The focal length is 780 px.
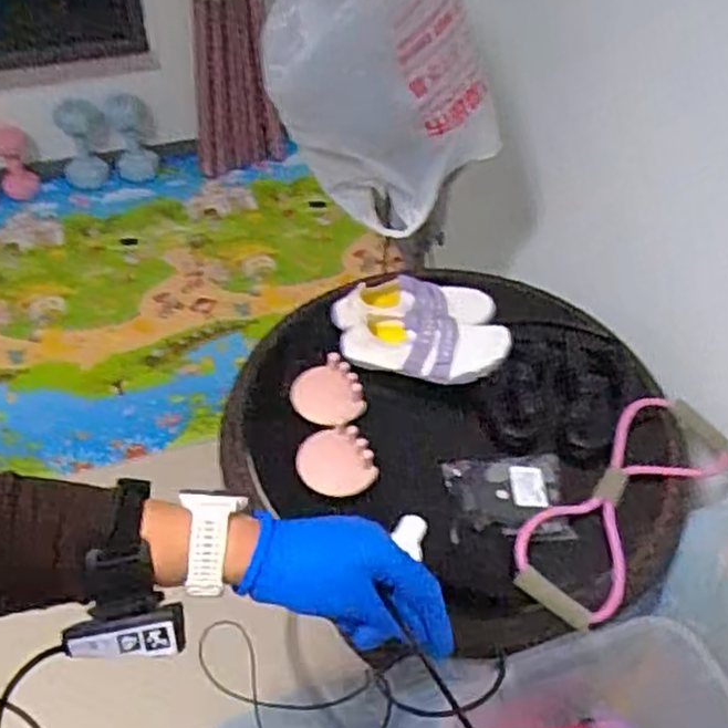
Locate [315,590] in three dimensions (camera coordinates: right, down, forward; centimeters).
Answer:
(-3.0, 14.2, 48.6)

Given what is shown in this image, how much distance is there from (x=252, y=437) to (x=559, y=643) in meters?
0.45

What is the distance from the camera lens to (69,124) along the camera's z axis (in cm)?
189.5

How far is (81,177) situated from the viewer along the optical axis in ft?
6.55

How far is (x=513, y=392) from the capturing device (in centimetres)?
107.5

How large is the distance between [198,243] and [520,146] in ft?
3.63

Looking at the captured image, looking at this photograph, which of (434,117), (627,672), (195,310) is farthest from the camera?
(195,310)

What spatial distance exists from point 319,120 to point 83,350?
971mm

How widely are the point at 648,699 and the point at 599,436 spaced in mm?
325

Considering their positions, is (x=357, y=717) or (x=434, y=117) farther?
(x=434, y=117)

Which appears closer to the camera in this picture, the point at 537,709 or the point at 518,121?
the point at 537,709

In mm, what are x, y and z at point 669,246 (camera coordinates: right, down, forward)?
(544, -210, 1388)

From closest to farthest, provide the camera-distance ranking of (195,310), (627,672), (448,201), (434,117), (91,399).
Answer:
(627,672), (434,117), (448,201), (91,399), (195,310)

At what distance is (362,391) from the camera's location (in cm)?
103.6

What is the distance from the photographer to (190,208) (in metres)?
2.12

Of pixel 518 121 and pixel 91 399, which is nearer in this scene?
pixel 518 121

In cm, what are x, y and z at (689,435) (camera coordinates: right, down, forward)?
(46.2, 10.1, 110.2)

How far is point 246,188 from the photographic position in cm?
209.1

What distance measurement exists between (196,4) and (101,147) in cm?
44.5

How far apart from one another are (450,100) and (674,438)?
57.1 centimetres

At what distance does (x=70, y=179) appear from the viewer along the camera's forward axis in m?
2.00

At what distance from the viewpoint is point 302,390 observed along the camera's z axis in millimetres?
1054

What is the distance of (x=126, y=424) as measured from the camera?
5.542 ft
